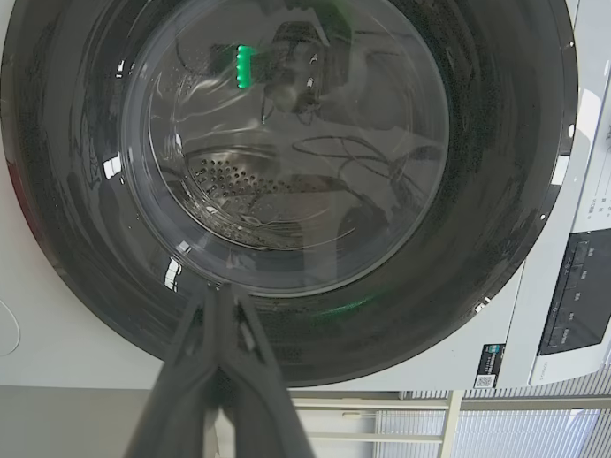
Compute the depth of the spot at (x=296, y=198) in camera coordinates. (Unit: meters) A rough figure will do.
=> Roughly 0.41 m from the viewpoint.
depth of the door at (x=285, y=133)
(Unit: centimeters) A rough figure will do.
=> 39 cm or so.
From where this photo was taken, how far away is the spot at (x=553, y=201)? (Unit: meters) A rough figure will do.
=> Looks like 0.36 m.
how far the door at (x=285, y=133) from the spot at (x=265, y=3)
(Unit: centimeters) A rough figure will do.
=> About 11 cm apart.
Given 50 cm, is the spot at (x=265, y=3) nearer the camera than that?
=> yep
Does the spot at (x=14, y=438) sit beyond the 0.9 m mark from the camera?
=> nope
